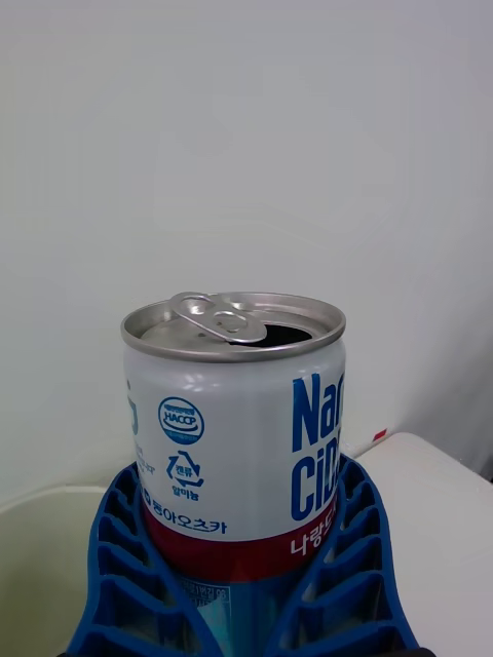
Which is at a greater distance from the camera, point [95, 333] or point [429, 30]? Point [429, 30]
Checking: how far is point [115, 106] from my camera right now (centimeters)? 27.6 cm
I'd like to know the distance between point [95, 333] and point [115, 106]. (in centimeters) 17.2 cm
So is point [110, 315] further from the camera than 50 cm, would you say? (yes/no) No
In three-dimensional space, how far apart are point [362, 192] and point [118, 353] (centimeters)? 31.9 cm
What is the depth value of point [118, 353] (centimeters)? 35.9 cm
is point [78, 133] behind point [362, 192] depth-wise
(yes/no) No
